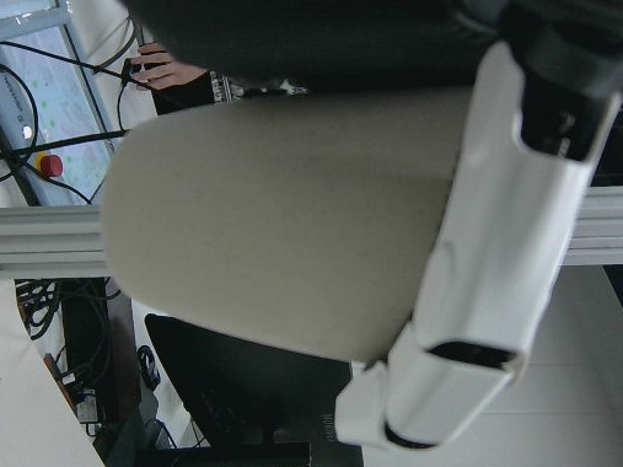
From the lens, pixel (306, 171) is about 4 inches away.
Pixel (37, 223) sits 20 inches from the camera.
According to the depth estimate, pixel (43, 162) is 29 inches from the camera.
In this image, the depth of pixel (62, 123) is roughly 31 inches.
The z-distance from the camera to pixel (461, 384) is 4 inches.
